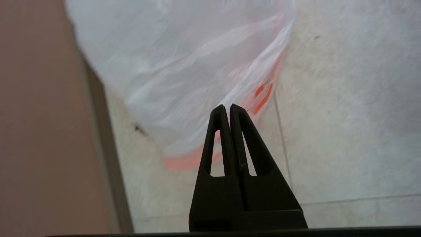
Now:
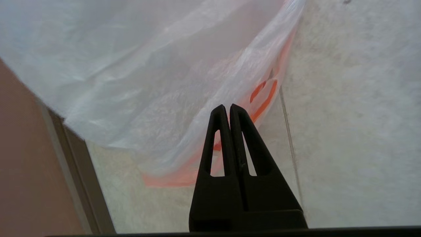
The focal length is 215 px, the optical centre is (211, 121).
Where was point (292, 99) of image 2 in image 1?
[282, 101]
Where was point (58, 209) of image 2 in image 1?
[90, 187]
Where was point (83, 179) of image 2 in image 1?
[110, 165]
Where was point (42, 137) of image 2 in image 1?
[85, 126]
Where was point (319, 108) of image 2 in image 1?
[301, 107]
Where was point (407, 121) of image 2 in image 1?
[359, 116]
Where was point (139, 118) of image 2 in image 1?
[179, 104]
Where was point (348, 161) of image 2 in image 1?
[323, 146]
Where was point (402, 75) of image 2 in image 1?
[354, 85]
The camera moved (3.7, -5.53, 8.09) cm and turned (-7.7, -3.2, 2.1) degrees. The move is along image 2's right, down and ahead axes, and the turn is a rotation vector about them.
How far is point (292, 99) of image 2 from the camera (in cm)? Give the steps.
Same point in image 1: (282, 101)
Lens distortion: small
Corrected for the turn = (282, 101) rotated by (7.7, 3.2, -2.1) degrees = (296, 68)
Shift in y = 68 - 99 = -31 px
Pixels from centre = 68 - 121 = -53 px
Depth = (focal length × move down - pixels from centre × move ahead) / shift = (215 × (-5.53) - (-53) × 8.09) / (-31) = (-1188.95 - (-428.77)) / (-31) = -760.18 / (-31) = 24.5 cm
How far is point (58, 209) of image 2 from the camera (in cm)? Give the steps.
Same point in image 1: (90, 187)
Lens distortion: small
Corrected for the turn = (90, 187) rotated by (7.7, 3.2, -2.1) degrees = (111, 159)
Shift in x = 111 - 58 = 53 px
Pixels from centre = 111 - 211 = -100 px
Depth = (focal length × move right - pixels from centre × move ahead) / shift = (215 × 3.7 - (-100) × 8.09) / 53 = (795.5 - (-809)) / 53 = 1604.5 / 53 = 30.3 cm
